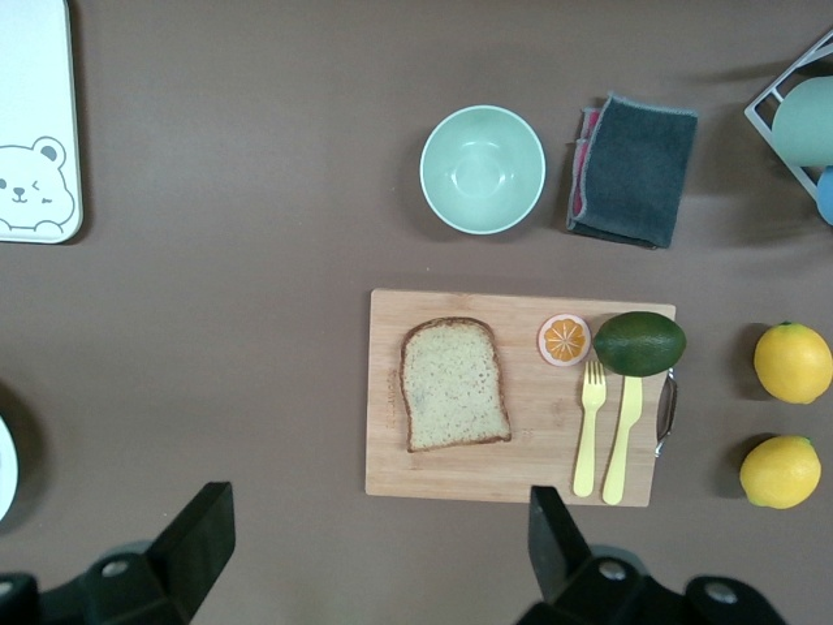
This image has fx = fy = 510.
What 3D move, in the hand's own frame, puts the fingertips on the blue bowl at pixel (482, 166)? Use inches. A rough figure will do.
3 in to the right, then 7 in up, then 15 in forward

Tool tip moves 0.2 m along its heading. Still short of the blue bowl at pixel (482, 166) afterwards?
yes

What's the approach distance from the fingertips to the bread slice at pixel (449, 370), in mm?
388 mm

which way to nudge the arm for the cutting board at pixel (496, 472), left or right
right

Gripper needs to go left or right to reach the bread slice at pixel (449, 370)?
right

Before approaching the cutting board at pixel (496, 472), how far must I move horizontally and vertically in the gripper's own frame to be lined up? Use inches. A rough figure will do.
4 in to the right, then 7 in down

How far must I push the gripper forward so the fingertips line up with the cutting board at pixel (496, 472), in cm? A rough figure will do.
39 cm

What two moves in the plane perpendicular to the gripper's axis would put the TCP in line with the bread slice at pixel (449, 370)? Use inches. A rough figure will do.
2 in to the right, then 2 in down

